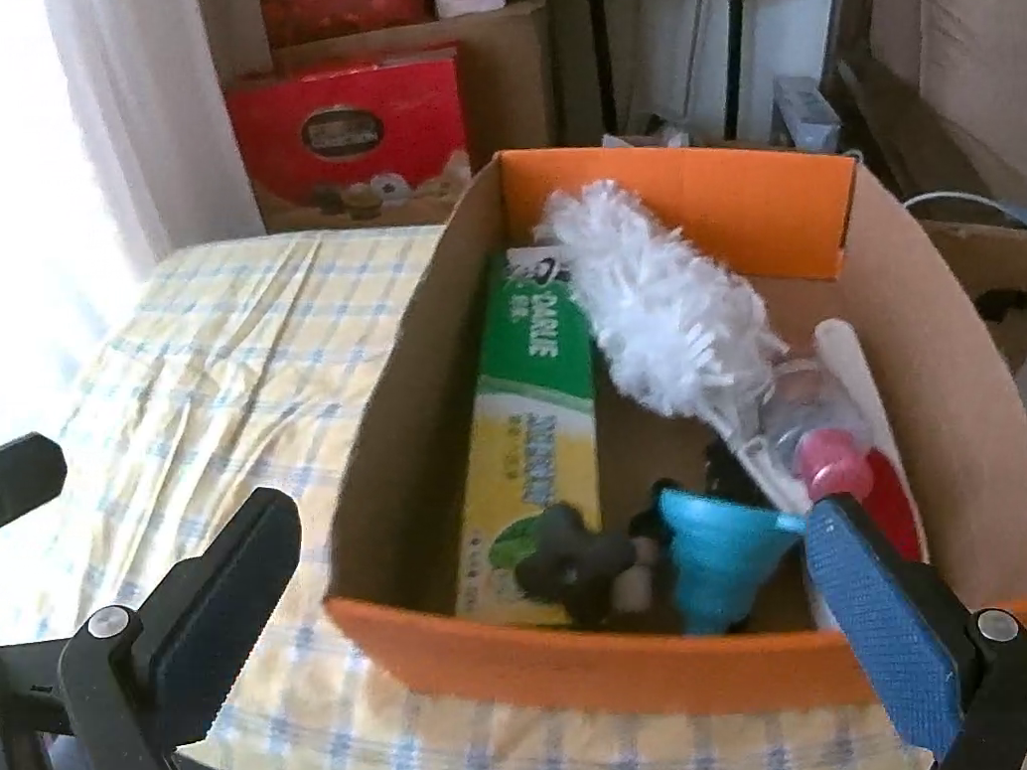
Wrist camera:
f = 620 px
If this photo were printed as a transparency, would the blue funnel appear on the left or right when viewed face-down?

Left

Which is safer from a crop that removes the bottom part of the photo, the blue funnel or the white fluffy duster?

The white fluffy duster

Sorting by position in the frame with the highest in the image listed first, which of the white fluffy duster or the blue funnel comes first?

The white fluffy duster

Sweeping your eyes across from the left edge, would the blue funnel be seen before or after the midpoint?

After

